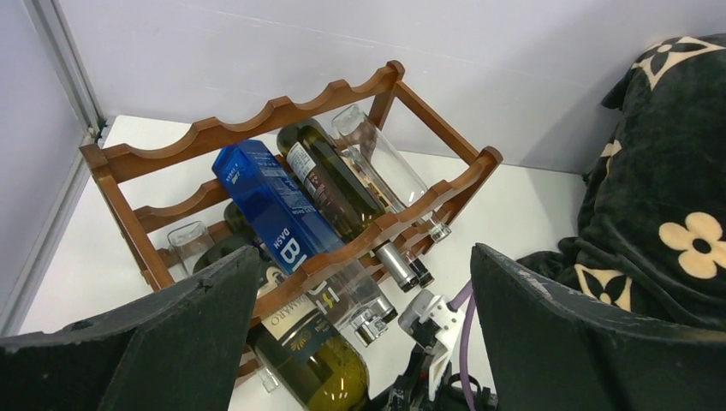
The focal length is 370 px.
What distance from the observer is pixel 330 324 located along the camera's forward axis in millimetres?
385

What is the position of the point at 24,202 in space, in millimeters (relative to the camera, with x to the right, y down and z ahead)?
(-501, -7, 530)

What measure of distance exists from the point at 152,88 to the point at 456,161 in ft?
2.16

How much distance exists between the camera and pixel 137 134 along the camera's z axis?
69.3 centimetres

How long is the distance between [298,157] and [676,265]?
0.64m

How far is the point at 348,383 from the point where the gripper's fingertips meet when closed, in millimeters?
258

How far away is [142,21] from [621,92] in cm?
91.7

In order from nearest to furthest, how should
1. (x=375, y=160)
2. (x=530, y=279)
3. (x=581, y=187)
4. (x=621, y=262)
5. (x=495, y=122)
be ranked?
(x=530, y=279) → (x=375, y=160) → (x=621, y=262) → (x=495, y=122) → (x=581, y=187)

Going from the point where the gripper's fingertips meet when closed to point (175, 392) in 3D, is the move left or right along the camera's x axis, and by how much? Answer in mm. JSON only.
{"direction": "left", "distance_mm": 42}

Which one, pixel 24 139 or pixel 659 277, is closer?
pixel 24 139

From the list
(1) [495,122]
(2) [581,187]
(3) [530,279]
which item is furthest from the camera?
(2) [581,187]

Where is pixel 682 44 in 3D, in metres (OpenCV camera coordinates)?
(0.561, -0.292, 0.654)

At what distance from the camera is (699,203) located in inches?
23.36

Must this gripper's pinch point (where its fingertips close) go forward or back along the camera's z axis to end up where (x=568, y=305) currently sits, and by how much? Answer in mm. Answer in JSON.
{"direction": "back", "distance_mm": 64}

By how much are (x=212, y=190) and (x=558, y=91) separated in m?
0.72

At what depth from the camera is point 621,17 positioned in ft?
2.18

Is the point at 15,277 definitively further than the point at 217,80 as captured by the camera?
No

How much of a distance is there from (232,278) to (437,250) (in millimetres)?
637

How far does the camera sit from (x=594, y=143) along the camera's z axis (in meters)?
0.94

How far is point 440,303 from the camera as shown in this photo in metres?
0.31

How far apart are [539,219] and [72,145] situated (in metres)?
0.95

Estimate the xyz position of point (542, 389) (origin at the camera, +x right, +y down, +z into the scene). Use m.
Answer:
(0.042, 0.044, 0.088)

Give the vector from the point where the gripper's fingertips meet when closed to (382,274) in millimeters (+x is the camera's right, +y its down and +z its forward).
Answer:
(23, 90, 446)

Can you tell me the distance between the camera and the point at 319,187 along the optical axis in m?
0.50

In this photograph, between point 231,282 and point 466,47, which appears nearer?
point 231,282

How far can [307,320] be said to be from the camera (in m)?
0.37

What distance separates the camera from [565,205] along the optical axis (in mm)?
904
